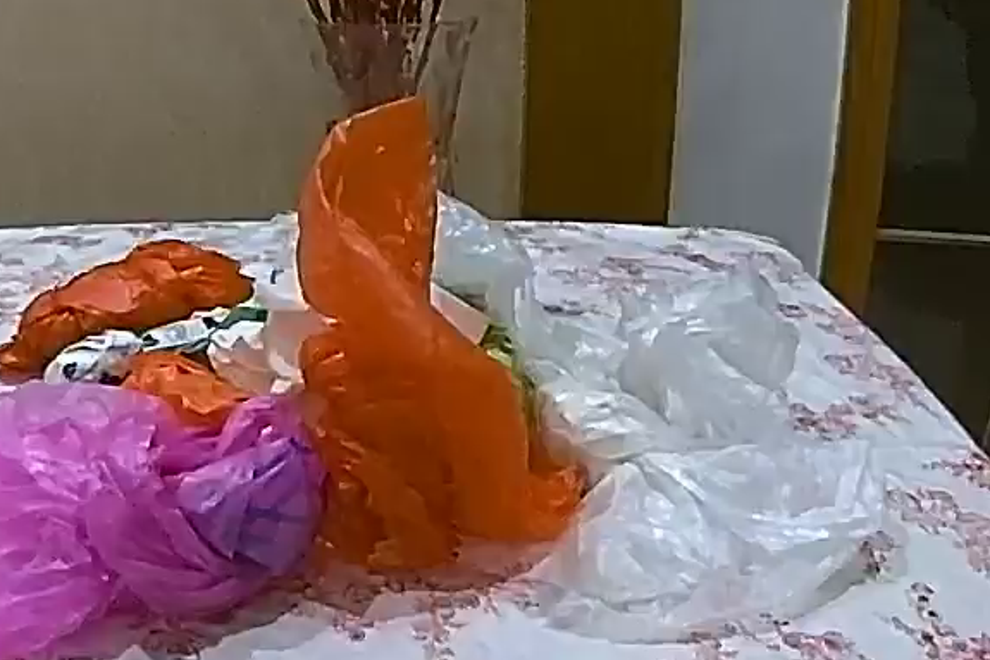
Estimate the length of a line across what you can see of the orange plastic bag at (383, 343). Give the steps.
Physical size ≈ 13.1 cm
Edges: (311, 171), (466, 540)
Size in pixels = √((466 − 311)² + (540 − 171)²) = 400 px
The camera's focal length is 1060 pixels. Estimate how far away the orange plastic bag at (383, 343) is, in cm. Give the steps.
Depth = focal length × physical size ÷ size in pixels = 1060 × 13.1 ÷ 400 = 34.7 cm
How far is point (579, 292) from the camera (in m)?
0.605
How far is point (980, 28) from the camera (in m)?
1.276
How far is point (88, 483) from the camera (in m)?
0.309
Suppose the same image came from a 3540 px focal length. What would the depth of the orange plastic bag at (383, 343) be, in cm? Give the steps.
Depth = focal length × physical size ÷ size in pixels = 3540 × 13.1 ÷ 400 = 115.9 cm
